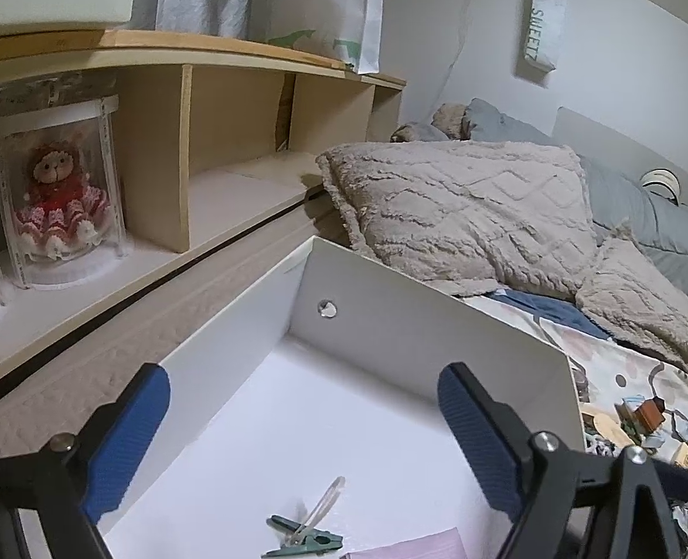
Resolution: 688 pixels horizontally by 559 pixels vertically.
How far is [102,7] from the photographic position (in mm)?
170

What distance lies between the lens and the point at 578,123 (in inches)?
38.33

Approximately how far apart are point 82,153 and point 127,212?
128mm

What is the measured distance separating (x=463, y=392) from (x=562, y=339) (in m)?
0.516

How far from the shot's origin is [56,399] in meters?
0.243

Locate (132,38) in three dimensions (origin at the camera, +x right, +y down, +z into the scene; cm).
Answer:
(-19.3, -23.0, 24.0)

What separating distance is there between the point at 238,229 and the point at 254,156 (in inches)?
18.41

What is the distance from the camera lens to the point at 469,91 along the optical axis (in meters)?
1.087

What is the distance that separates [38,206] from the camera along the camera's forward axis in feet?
1.038

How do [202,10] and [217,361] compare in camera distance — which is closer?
[217,361]

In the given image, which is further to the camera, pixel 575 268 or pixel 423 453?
pixel 575 268

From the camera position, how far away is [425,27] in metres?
1.031

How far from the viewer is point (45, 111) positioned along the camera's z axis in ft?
0.767

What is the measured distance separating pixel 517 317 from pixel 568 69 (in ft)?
3.236

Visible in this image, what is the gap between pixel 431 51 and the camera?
1.067m

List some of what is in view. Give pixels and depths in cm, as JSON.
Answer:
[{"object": "green clothes peg", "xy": [304, 544], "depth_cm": 19.3}, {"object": "beige knitted blanket", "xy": [469, 213], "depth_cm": 59.3}]

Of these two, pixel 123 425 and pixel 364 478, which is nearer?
pixel 123 425

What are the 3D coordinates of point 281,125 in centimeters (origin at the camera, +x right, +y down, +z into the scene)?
(-17.9, -46.2, 99.9)
